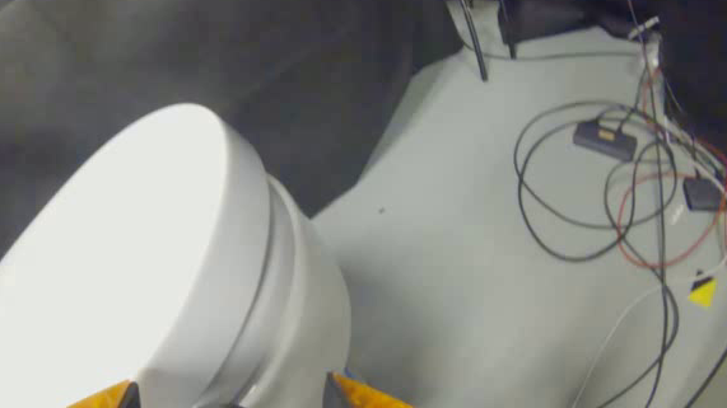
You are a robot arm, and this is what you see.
- For this image, is the black cloth wall located at x=41, y=12 less than 96 cm away from the camera?
- Yes.
- Where along the depth axis is pixel x=96, y=106, counting from the camera? Report lengths in centimeters.
- Approx. 50.3 cm.
- Which is farther away in this picture, pixel x=51, y=68 or pixel x=315, y=141?
- Pixel x=315, y=141.
- how far away is pixel x=511, y=403 from the camera in this shot
Report lengths in centimeters.
- Approx. 37.1 cm.
